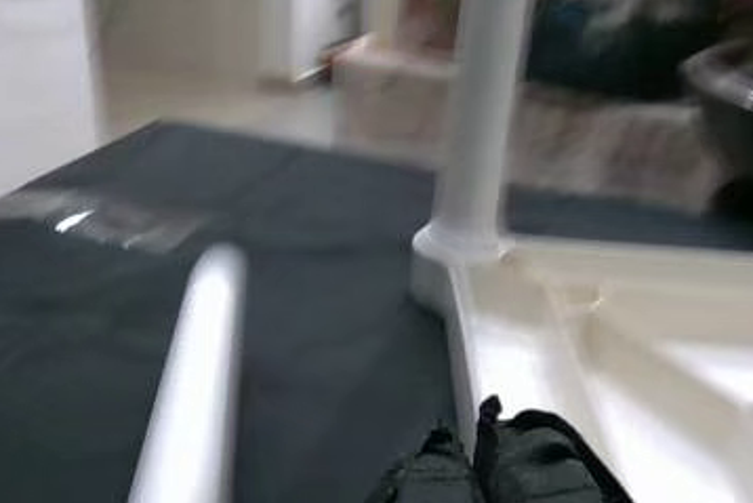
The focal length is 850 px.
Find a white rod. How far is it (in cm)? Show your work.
Location: (493, 26)
Opposite edges: (457, 51), (520, 60)
Size in pixels = sqrt((520 - 457)^2 + (60 - 51)^2) = 64 px
Real size: about 3.1 cm
Distance from the camera = focal length * real size / size in pixels = 850 * 3.1 / 64 = 41.2 cm
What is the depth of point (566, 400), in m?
0.369
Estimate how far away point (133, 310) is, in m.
0.453
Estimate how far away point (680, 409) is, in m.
0.367
